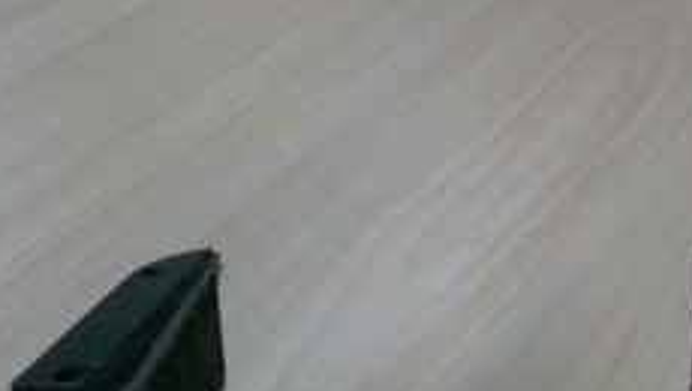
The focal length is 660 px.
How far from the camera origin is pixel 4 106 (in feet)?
0.617

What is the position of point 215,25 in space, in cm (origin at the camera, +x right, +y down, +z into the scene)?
(-3.9, -5.2, 20.9)

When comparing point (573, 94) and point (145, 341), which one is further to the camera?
point (573, 94)

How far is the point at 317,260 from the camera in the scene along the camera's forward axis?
0.156 meters

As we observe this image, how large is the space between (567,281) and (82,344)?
11.3 cm

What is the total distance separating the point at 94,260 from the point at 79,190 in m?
0.022

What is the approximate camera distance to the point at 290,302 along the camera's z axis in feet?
0.490

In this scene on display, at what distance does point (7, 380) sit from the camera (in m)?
0.139

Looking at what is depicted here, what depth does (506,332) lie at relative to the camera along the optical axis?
143mm

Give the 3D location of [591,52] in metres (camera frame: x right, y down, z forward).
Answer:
(0.077, -0.045, 0.202)

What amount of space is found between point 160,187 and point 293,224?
0.035 meters

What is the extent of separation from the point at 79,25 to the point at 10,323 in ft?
0.329

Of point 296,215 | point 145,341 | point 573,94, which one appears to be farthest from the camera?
point 573,94

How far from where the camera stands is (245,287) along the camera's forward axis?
15.2 centimetres

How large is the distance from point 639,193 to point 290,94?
0.100 m

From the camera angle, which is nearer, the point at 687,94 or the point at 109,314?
the point at 109,314

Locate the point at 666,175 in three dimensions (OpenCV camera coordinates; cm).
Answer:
(8.8, -0.5, 17.1)

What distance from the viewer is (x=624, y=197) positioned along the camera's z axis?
166 mm

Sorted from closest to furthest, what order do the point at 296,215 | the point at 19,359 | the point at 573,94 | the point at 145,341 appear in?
the point at 145,341 < the point at 19,359 < the point at 296,215 < the point at 573,94

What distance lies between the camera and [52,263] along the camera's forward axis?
157 mm

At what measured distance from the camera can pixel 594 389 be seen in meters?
0.135

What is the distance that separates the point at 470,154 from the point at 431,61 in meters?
0.038
